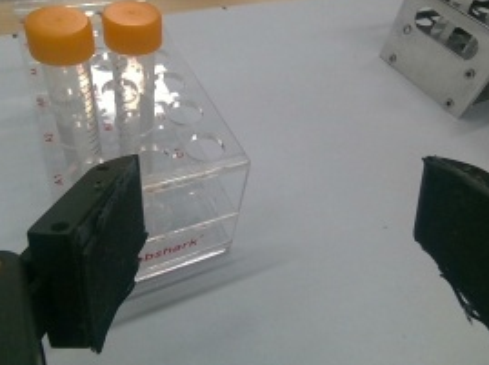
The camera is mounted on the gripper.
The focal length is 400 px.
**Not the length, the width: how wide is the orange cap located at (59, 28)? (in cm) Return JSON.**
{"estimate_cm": 2.0}

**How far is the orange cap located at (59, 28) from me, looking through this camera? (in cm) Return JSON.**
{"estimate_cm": 12.7}

